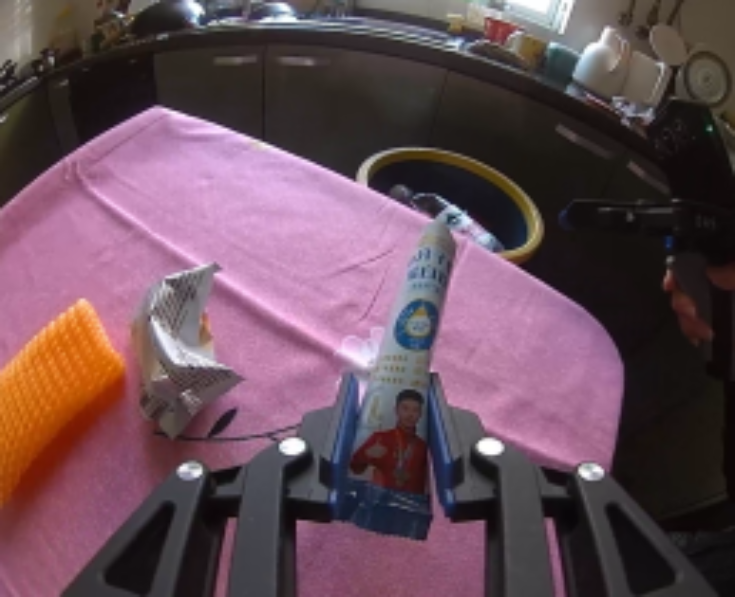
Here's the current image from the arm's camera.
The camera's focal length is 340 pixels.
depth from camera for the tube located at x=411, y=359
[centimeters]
11.2 centimetres

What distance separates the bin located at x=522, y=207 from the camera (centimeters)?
39.9 centimetres

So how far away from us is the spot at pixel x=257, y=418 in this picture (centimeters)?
14.7 centimetres

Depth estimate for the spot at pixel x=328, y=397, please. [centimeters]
15.9 centimetres

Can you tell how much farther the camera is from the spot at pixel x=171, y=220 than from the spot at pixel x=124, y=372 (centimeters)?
7.7 centimetres

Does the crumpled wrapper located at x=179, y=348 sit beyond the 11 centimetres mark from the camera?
Yes

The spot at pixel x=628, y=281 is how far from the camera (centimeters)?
72.1 centimetres

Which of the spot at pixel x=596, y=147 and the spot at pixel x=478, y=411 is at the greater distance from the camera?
The spot at pixel x=596, y=147

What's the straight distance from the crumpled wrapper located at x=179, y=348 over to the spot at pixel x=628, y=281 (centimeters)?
99.9 centimetres

